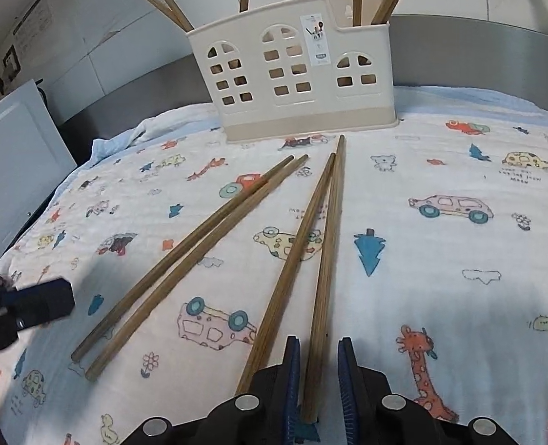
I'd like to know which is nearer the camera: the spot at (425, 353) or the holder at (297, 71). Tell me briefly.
The spot at (425, 353) is the nearer one.

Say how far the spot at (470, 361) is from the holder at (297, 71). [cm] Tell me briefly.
That's roughly 26.9 centimetres.

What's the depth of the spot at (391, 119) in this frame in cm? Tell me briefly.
27.6 centimetres, roughly.

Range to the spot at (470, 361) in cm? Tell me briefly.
Roughly 9.7 centimetres.

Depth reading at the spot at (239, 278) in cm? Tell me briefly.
Around 17.4 centimetres.

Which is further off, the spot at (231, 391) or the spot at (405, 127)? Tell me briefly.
The spot at (405, 127) is the more distant one.

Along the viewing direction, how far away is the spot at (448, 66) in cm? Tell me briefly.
It's about 30.4 centimetres away.

